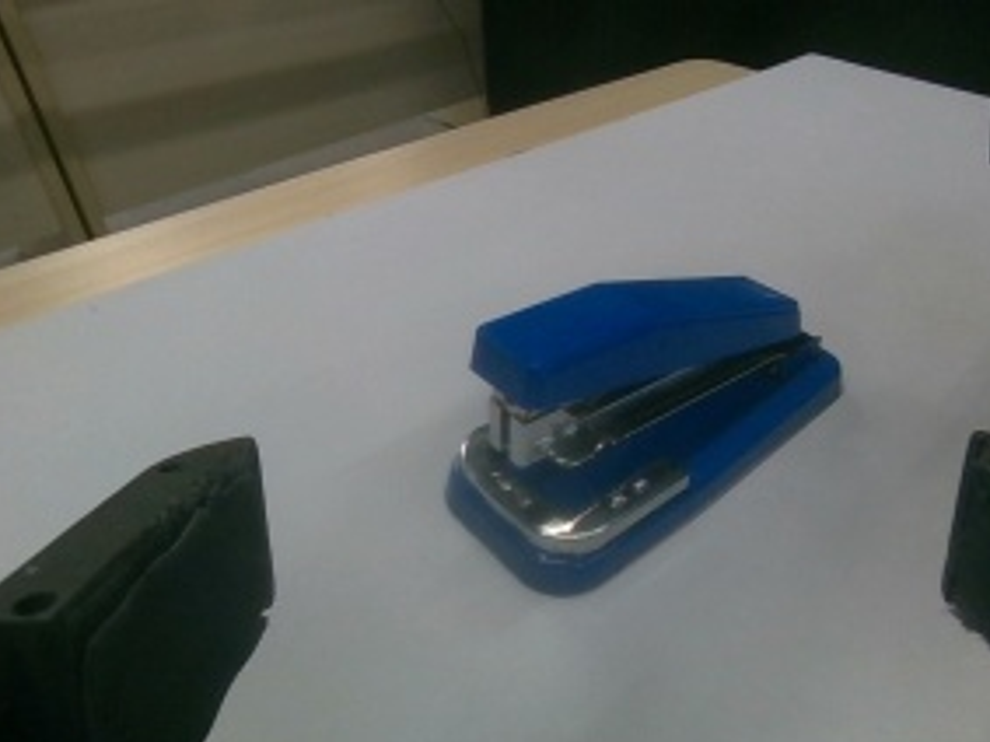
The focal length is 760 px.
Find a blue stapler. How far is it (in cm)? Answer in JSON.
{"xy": [659, 376], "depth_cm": 20.0}
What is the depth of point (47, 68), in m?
1.148
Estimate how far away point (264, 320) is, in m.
0.291
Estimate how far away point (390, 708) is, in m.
0.171
